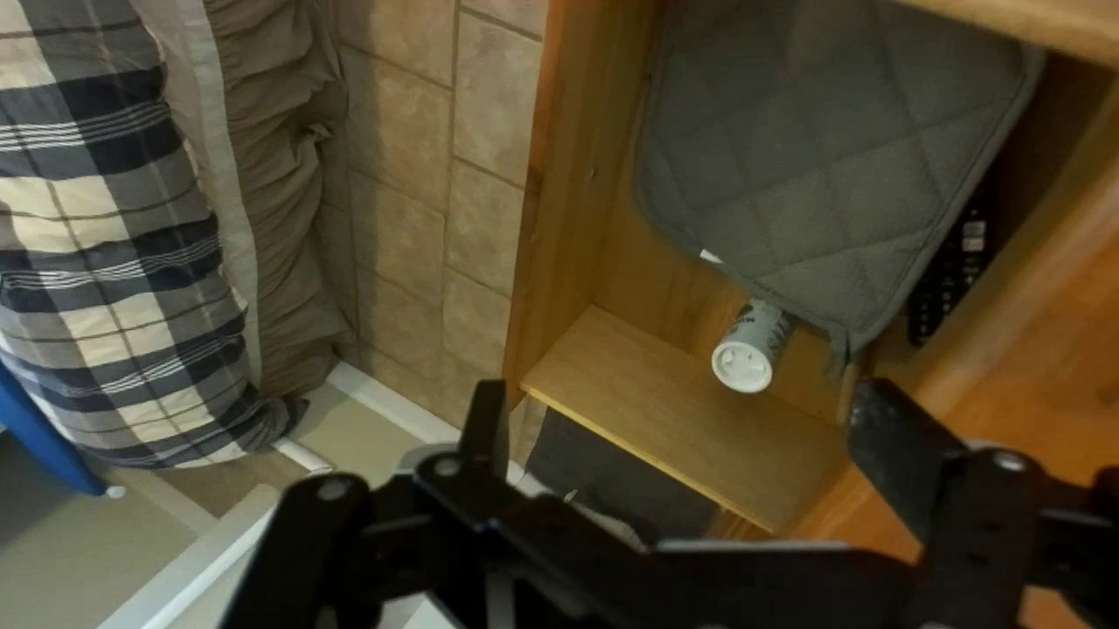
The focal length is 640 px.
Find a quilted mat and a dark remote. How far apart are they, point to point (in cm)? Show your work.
Quilted mat: at (822, 166), depth: about 39.7 cm
Dark remote: at (953, 271), depth: about 38.6 cm
Difference across the image: about 9.9 cm
Depth difference = 39.7 - 38.6 = 1.1 cm
Total distance = sqrt(difference across the image^2 + depth difference^2) = sqrt(9.9^2 + 1.1^2) = 10.0 cm
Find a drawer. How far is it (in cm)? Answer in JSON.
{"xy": [682, 419], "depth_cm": 51.6}
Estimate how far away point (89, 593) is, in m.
2.392
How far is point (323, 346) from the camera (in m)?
2.089
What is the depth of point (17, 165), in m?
1.026
